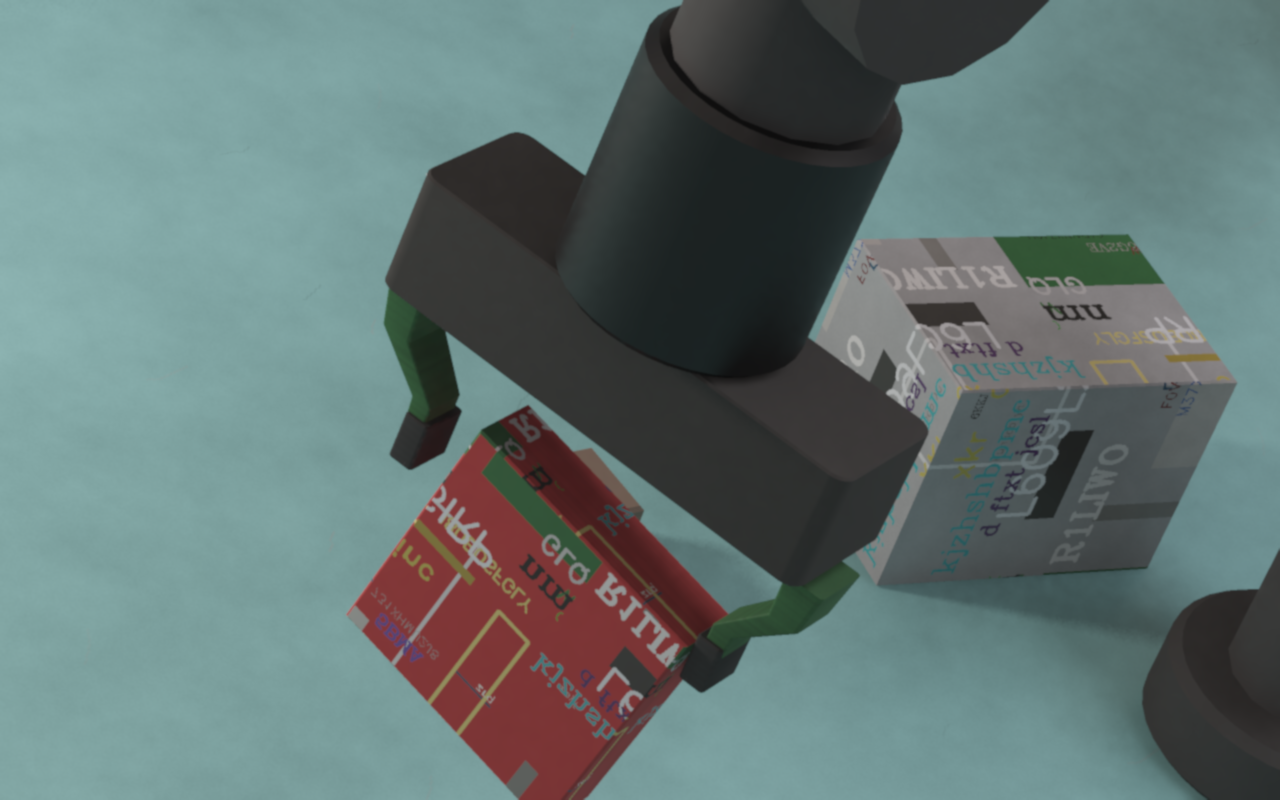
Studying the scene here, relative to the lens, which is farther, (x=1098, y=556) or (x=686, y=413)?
(x=1098, y=556)

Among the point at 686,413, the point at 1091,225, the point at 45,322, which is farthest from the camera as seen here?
the point at 1091,225

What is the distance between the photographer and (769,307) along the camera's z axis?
4.131 ft

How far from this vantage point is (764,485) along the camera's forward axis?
127.0 cm

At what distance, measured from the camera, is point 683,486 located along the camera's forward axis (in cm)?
128.6

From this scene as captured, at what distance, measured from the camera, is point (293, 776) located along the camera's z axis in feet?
5.15

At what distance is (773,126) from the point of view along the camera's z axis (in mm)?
1230

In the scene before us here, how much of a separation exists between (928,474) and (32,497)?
33.0cm

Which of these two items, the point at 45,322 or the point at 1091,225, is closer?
the point at 45,322

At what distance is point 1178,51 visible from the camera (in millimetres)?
2136

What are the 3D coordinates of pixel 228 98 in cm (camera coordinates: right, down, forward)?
(-16.6, -12.1, 187.2)

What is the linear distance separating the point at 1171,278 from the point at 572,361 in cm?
73.2

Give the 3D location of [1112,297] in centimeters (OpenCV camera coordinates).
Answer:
(18.0, -3.9, 177.5)

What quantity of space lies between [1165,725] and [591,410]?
0.48m

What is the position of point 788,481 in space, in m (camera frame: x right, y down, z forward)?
(0.040, 0.022, 1.265)

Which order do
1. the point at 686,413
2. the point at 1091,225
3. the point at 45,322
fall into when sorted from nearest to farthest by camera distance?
1. the point at 686,413
2. the point at 45,322
3. the point at 1091,225

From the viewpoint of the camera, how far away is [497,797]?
1593mm

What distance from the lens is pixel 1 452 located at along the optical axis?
1656 mm

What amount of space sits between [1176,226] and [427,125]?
1.121 feet

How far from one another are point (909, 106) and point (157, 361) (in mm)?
438

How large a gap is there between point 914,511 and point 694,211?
0.51 m

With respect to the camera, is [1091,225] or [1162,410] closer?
[1162,410]

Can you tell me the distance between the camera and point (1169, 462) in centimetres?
177.2
